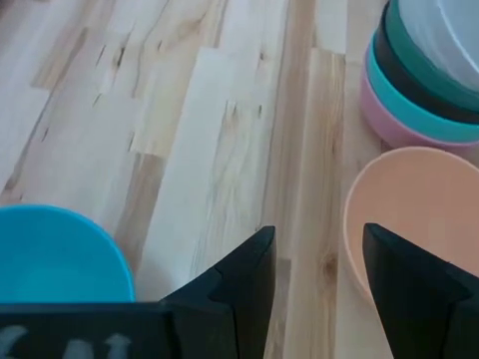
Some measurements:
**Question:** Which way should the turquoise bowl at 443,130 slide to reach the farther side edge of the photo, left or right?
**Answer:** Left.

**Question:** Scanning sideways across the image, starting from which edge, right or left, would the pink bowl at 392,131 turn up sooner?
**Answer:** Right.

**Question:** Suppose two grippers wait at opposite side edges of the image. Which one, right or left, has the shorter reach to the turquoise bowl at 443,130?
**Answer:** Right.

